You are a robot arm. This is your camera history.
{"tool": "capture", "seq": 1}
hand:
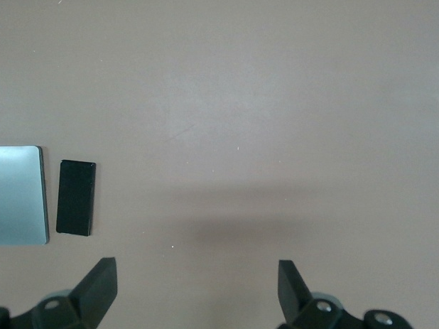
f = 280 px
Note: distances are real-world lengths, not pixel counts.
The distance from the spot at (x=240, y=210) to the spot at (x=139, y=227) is 218 mm.
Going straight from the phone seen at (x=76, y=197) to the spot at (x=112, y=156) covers 114 mm.
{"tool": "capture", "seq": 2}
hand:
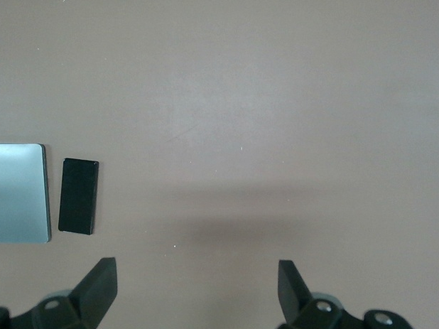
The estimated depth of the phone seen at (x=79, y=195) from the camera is 568 mm.
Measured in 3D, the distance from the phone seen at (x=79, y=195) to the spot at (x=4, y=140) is 197 mm.
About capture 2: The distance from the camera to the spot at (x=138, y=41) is 549 mm.
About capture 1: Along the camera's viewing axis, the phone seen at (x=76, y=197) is 569 mm out.
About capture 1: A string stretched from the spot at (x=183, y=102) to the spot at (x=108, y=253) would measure 361 mm.
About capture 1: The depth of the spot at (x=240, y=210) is 576 mm.
